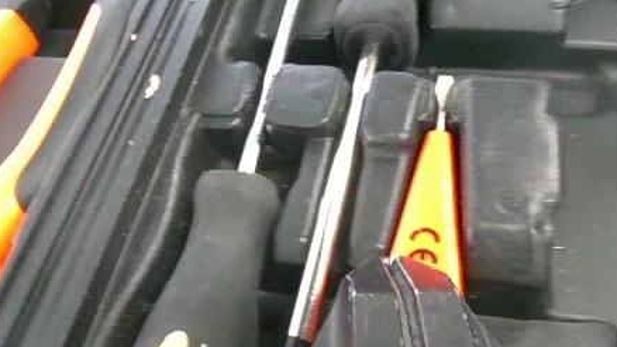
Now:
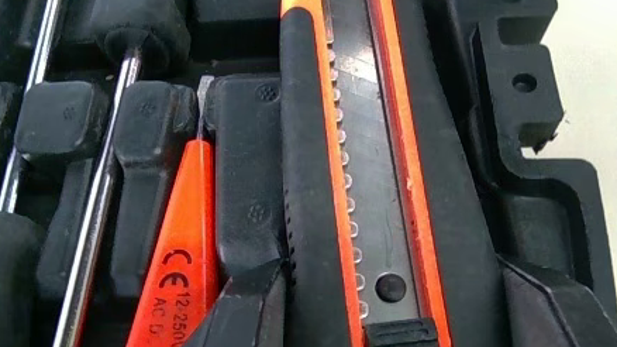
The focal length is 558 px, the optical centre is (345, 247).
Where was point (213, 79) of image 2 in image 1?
[453, 77]
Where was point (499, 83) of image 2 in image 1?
out of view
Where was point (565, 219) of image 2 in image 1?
out of view
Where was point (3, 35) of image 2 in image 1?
[246, 24]
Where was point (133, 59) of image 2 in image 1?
[370, 54]
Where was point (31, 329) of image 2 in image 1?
[263, 288]
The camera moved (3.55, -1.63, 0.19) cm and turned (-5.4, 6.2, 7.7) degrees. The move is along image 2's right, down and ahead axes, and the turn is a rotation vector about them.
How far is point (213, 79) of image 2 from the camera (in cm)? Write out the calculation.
Same point in image 1: (453, 77)
Lens distortion: small
Without the rotation = (453, 77) rotated by (5.4, -6.2, -7.7) degrees = (367, 11)
Disparity in x = 367 - 213 = 154 px
Pixels from centre = 367 - 345 = 22 px
Depth = (focal length × move right - pixels from centre × move ahead) / disparity = (558 × 3.55 - 22 × 0.19) / 154 = (1980.9 - 4.18) / 154 = 1976.72 / 154 = 12.8 cm
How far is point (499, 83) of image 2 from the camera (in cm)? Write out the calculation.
Same point in image 1: out of view, so can't triangulate
Depth ≈ 10.9 cm
